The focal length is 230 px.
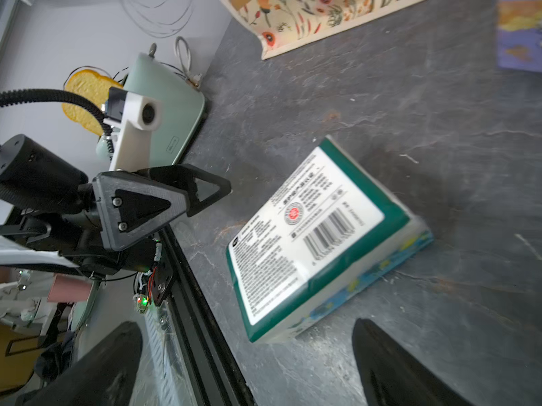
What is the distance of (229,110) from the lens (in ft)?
1.452

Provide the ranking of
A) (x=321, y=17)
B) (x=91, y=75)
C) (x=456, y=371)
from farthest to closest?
(x=91, y=75) > (x=321, y=17) > (x=456, y=371)

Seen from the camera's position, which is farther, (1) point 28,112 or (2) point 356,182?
(1) point 28,112

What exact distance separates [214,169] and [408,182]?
307 mm

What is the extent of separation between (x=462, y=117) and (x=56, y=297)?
975 mm

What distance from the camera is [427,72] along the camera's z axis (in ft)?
0.689

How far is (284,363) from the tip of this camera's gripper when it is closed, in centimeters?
14.7

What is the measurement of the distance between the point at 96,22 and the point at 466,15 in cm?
68.9

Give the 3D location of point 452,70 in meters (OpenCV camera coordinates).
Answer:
(0.143, -0.099, 0.197)

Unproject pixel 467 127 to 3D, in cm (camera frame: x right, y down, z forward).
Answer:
(13.9, -5.1, 17.9)

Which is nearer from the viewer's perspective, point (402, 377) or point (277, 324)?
point (402, 377)

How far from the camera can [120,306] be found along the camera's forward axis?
19.88 inches

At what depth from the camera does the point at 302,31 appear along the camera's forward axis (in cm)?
34.3

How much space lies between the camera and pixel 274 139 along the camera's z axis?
1.052ft

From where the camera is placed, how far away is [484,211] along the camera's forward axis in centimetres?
15.9

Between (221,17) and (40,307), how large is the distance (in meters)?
1.381

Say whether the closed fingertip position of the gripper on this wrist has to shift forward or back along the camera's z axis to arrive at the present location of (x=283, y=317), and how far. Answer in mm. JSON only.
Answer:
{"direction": "forward", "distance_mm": 71}

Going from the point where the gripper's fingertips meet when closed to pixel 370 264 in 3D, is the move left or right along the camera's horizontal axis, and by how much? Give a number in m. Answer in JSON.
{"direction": "right", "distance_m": 0.072}

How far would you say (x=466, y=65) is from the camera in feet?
0.631

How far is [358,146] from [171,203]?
18.3 cm

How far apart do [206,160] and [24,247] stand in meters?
0.301

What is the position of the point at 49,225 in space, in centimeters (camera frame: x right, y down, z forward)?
(-27.2, 2.6, 25.0)

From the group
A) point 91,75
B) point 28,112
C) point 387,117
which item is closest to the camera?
point 387,117

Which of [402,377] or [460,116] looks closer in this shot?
[402,377]

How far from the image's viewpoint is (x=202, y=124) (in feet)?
1.687

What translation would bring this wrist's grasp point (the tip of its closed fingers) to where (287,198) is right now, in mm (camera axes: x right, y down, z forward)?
(23, -54, 97)

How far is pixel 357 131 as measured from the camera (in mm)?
238
